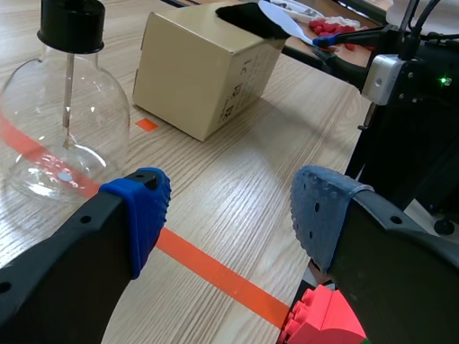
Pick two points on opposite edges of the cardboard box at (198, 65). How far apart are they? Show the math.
True size ~ 12.5 cm
Endpoints: (167, 122), (224, 21)
Size in pixels = sqrt((224 - 167)**2 + (122 - 21)**2) = 116 px
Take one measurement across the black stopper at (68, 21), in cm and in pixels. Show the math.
True size ~ 3.6 cm
Endpoints: (41, 19), (103, 25)
Size in pixels = sqrt((103 - 41)**2 + (25 - 19)**2) = 62 px
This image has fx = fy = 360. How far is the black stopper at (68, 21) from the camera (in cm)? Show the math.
Distance = focal length * true size / size in pixels = 360 * 3.6 / 62 = 20.9 cm
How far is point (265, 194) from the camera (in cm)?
34.3
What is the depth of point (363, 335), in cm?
19.5
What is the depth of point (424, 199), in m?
1.768
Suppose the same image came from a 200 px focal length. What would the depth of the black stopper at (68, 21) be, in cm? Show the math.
Distance = focal length * true size / size in pixels = 200 * 3.6 / 62 = 11.6 cm
